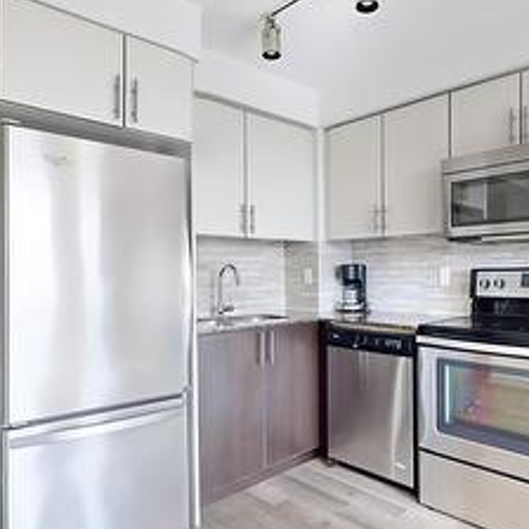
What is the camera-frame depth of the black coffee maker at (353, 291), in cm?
341.4
